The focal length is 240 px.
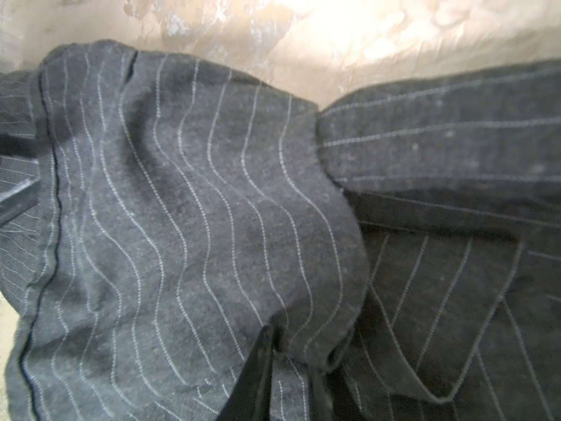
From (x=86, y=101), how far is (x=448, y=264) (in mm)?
159

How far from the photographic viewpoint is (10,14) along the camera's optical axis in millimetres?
298

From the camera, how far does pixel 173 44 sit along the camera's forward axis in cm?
16.4

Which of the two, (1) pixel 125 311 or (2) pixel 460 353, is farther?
(1) pixel 125 311

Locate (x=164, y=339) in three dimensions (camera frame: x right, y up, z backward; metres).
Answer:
(-0.050, -0.052, -0.105)

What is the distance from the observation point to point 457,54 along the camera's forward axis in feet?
0.295

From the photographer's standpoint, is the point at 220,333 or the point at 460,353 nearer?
the point at 460,353

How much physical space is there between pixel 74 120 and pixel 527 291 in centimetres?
18.9

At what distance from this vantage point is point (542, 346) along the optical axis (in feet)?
0.218

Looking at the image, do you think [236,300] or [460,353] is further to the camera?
[236,300]

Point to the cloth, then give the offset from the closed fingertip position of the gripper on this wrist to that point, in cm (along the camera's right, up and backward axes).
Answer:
[194, 218], offset (-3.8, 4.6, -0.4)

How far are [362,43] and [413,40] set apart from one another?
0.069ft

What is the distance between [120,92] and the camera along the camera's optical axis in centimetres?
9.6

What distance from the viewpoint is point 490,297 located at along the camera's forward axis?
0.072 m

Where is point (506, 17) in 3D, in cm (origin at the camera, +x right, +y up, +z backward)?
(8.4, 6.7, -8.3)

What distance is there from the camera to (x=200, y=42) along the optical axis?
0.153 m

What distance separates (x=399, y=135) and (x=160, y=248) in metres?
0.099

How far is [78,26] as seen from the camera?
0.732 ft
